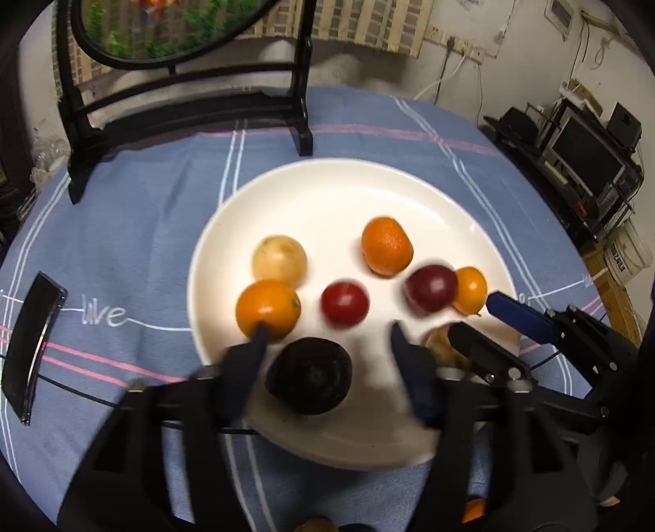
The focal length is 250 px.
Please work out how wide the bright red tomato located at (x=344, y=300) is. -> 1 inch
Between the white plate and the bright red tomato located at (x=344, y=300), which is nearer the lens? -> The bright red tomato
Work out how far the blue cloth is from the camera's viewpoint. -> 7 inches
